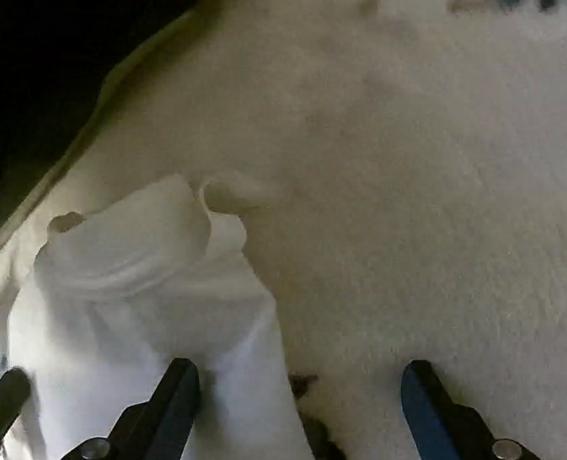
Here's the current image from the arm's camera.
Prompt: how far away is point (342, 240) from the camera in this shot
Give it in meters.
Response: Approximately 0.117 meters.

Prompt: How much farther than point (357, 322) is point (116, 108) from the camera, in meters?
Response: Approximately 0.043 meters.

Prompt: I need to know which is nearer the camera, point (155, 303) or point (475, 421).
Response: Point (475, 421).

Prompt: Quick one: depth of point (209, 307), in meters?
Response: Approximately 0.123 meters.

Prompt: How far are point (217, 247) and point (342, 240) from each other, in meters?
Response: Approximately 0.039 meters.

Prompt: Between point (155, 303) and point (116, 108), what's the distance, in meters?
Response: Approximately 0.087 meters.

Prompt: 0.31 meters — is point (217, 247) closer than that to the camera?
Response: Yes.

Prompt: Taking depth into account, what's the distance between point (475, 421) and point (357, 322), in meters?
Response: Approximately 0.046 meters.

